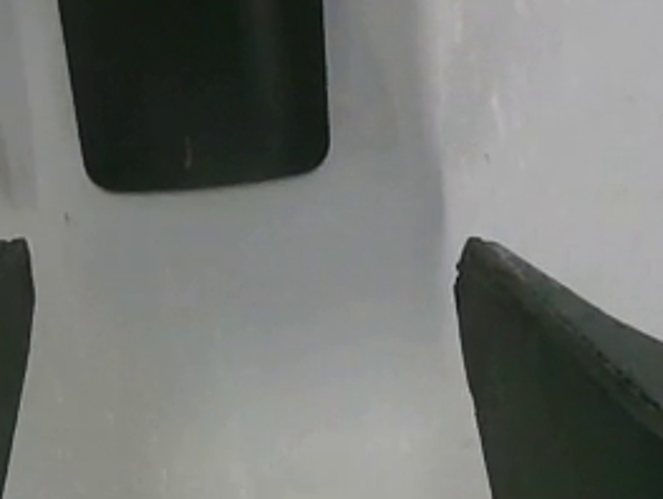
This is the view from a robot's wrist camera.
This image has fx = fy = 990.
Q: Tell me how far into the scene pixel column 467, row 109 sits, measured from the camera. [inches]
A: 6.1 in
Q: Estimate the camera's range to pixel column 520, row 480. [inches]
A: 4.8 in
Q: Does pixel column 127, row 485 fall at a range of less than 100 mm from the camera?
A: no
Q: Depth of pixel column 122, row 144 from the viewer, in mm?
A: 147 mm
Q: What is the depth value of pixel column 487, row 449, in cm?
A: 13.8 cm
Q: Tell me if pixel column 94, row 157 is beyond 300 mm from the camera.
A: no
